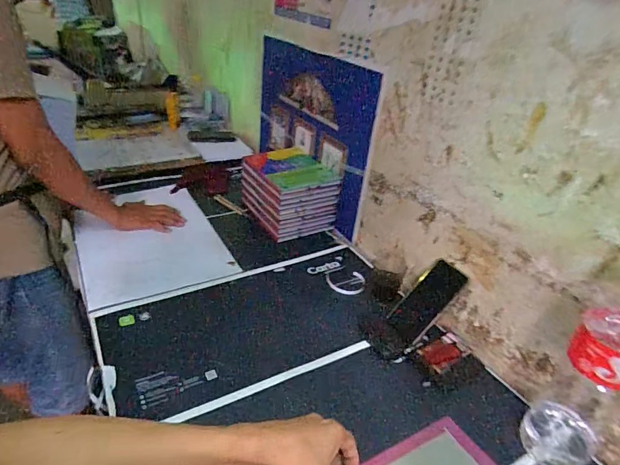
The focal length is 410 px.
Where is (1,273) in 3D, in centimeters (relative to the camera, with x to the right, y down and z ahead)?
(-67.7, 9.1, 86.6)

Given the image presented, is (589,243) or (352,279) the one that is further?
(352,279)

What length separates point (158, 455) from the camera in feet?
1.136

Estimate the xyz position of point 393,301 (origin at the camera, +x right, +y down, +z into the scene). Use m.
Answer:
(0.169, 0.142, 0.858)

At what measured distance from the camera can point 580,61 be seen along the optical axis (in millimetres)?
581

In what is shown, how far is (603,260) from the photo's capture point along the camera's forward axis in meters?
0.593

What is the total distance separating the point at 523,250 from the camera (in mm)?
683

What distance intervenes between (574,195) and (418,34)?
1.372 ft

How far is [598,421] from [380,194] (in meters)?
0.559

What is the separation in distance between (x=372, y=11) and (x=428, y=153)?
34.7 centimetres

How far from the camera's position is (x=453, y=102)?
29.69 inches

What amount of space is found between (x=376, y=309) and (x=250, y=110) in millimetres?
996

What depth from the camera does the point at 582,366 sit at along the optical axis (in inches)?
20.58

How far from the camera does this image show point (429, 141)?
805 millimetres

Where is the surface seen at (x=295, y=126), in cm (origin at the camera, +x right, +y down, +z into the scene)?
(-4.2, -30.8, 119.4)

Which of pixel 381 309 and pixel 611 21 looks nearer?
pixel 611 21

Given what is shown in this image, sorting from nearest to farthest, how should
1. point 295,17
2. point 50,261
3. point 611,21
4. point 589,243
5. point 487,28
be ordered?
point 611,21 < point 589,243 < point 487,28 < point 50,261 < point 295,17

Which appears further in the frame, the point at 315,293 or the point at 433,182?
the point at 315,293

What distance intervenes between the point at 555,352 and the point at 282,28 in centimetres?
104.2

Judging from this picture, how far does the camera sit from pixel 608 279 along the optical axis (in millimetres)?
592

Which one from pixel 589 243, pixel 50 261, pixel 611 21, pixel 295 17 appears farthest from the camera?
pixel 295 17

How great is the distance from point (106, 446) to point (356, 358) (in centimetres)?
48.3

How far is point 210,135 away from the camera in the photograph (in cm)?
150.2
